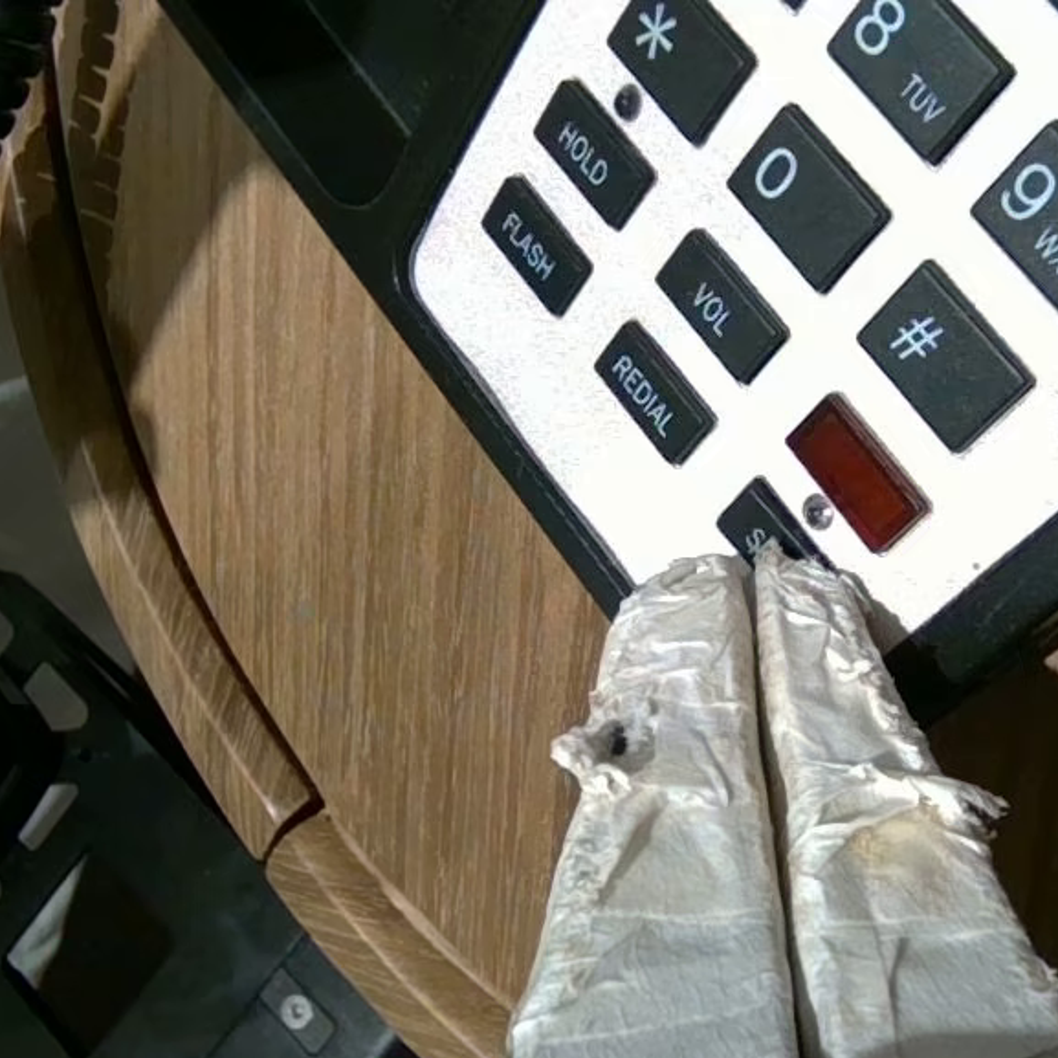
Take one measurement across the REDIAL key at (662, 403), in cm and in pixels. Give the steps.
Actual size ≈ 1.5 cm
Opposite edges: (612, 341), (696, 446)
Size in pixels = sqrt((696 - 612)^2 + (446 - 341)^2) = 134 px
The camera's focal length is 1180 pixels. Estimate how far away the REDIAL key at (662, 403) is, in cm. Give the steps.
Depth = focal length * actual size / size in pixels = 1180 * 1.5 / 134 = 13.2 cm
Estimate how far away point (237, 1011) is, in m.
0.412
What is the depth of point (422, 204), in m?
0.143
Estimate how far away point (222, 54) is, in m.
0.157
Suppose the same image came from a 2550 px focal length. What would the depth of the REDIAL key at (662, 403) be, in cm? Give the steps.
Depth = focal length * actual size / size in pixels = 2550 * 1.5 / 134 = 28.5 cm
